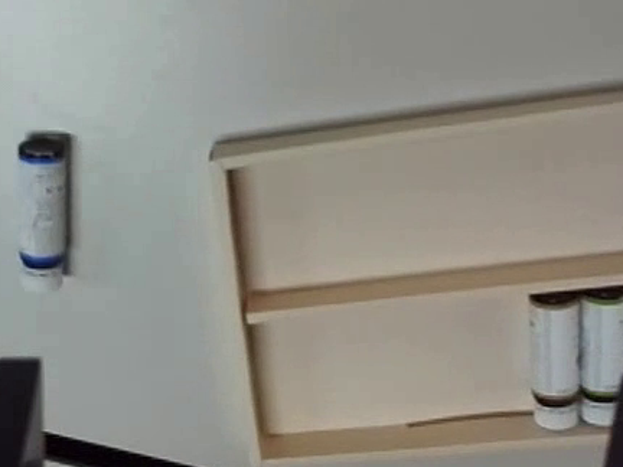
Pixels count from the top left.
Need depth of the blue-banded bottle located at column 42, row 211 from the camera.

52.5 centimeters

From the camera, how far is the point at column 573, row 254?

57.0 centimeters

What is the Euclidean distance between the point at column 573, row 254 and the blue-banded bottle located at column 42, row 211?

27.2 centimeters

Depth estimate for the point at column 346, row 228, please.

55.6 centimeters

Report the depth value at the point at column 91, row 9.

50.6 centimeters

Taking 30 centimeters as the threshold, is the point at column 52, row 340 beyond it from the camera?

Yes

